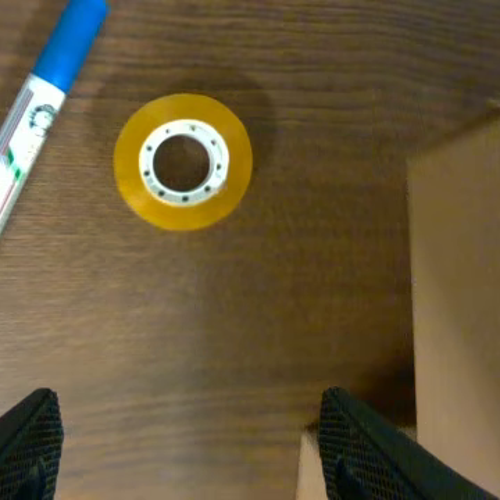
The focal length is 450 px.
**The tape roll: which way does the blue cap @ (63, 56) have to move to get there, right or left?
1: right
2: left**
1

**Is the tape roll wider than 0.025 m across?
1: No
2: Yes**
2

